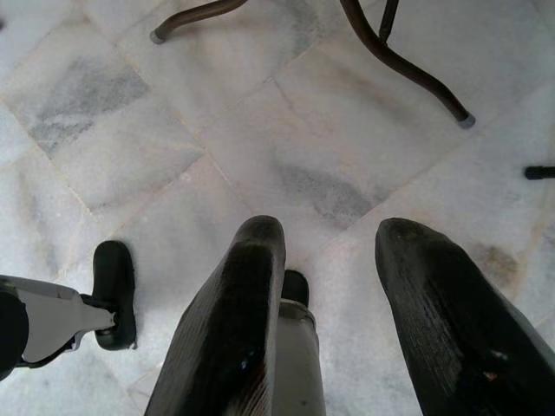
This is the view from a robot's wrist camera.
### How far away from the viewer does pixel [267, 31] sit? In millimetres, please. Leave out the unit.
700

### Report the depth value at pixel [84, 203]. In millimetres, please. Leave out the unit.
683

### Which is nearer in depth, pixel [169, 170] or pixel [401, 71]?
pixel [401, 71]

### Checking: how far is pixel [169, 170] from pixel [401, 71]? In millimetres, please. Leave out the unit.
450

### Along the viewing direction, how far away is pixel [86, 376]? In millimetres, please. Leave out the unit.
641

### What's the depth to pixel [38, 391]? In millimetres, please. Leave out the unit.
645

